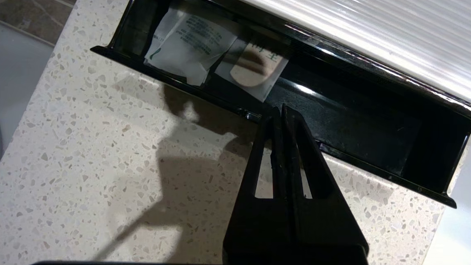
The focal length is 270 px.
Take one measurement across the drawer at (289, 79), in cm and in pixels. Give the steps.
Real size ≈ 20.1 cm
Edges: (126, 8), (460, 155)
Size in pixels = √((460 - 126)² + (155 - 8)²) = 365 px
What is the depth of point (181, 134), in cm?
19.4
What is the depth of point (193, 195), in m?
0.194
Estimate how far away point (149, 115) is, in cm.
19.3
